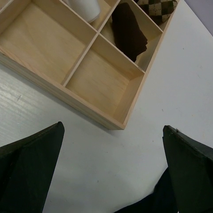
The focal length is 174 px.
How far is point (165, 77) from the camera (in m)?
0.415
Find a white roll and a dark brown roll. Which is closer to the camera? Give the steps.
White roll: at (85, 6), depth ~ 27.7 cm
Dark brown roll: at (129, 31), depth ~ 31.0 cm
Depths: 27.7 < 31.0
Closer: white roll
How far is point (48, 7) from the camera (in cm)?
26.8
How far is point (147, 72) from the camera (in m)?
0.320
